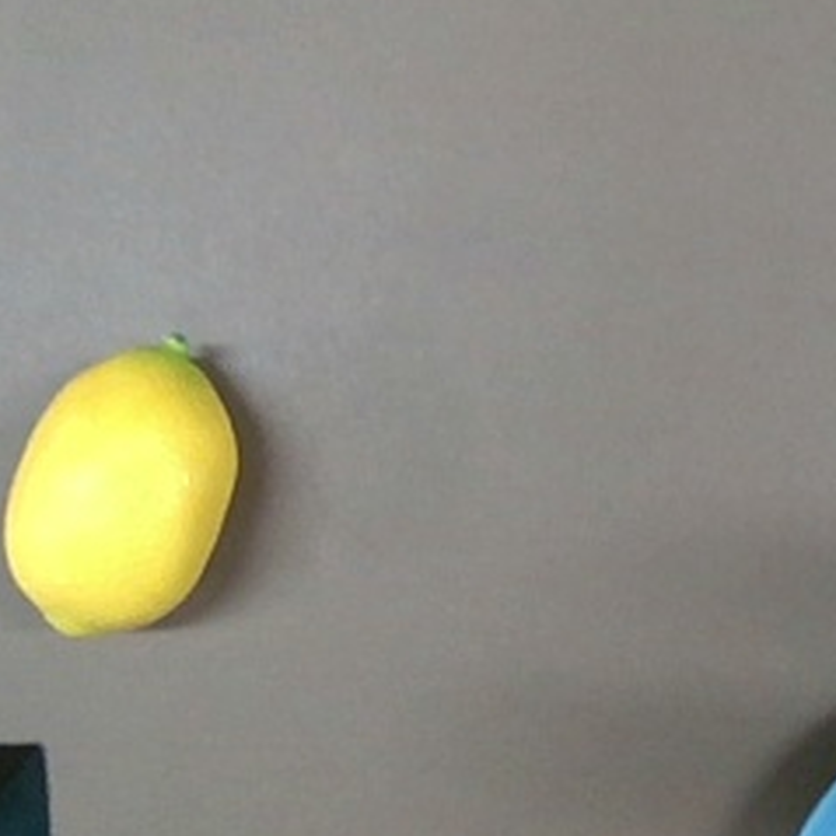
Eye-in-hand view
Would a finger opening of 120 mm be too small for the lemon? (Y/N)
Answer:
N
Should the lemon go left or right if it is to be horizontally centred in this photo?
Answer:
Right
